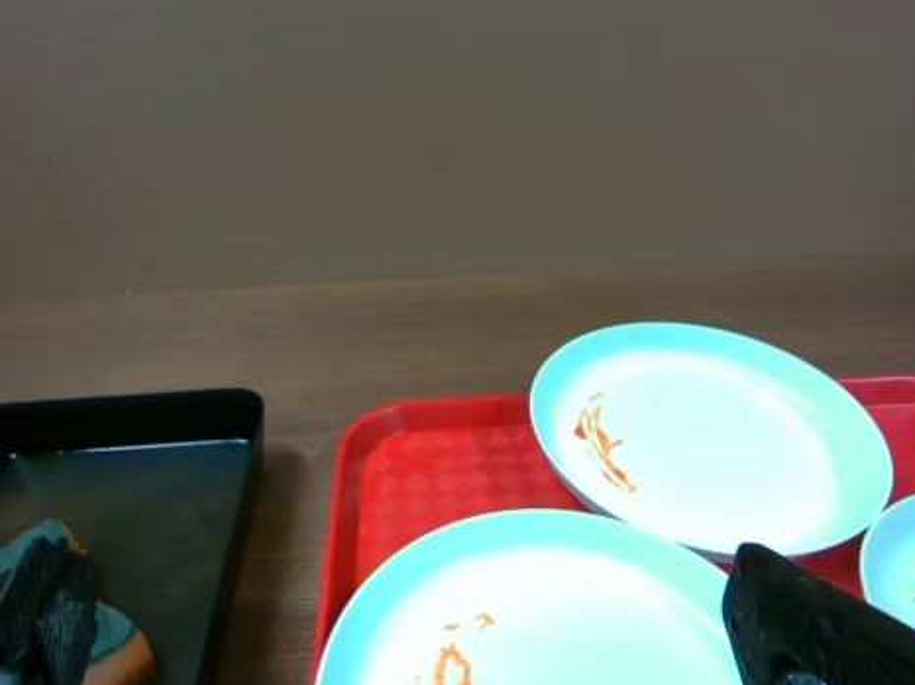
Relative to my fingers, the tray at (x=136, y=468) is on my left.
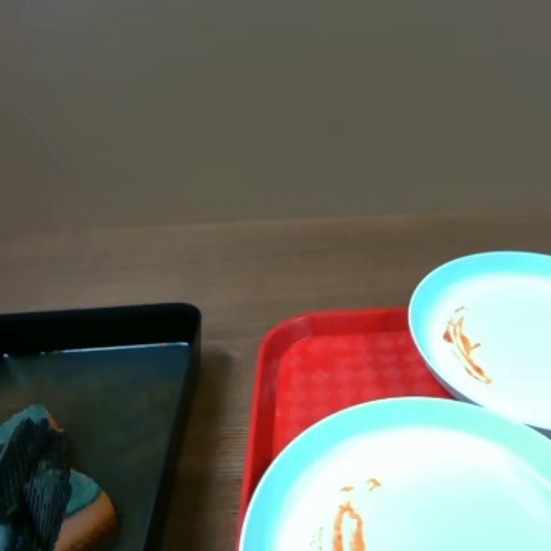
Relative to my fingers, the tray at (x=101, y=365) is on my left.
